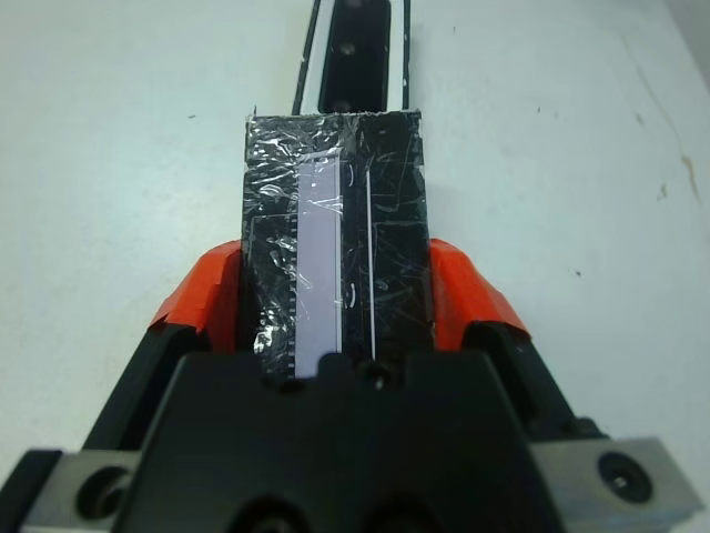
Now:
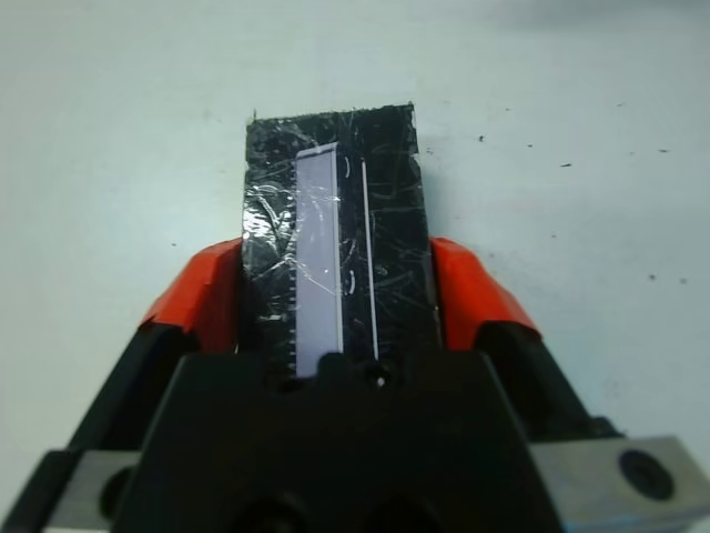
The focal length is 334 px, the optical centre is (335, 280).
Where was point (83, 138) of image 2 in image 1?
out of view
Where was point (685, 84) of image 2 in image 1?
[560, 34]
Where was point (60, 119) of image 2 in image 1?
out of view
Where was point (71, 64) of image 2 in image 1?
out of view
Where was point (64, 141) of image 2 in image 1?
out of view
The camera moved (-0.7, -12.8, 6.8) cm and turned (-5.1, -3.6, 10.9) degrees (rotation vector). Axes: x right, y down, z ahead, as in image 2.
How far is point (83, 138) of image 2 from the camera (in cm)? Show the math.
Same point in image 1: out of view, so can't triangulate
Estimated depth ≈ 12.7 cm
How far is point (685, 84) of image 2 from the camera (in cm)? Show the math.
Same point in image 1: (560, 34)
Lens distortion: too large to triangulate
Estimated depth ≈ 11.7 cm
